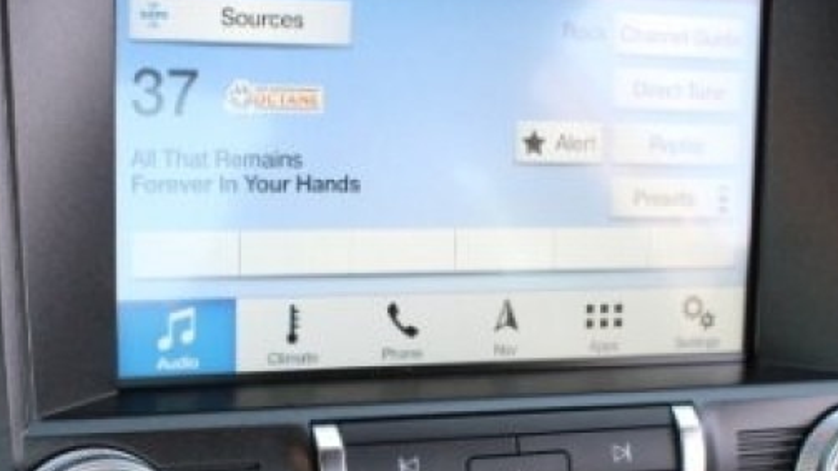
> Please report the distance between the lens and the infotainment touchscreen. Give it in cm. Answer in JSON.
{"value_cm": 75.4}
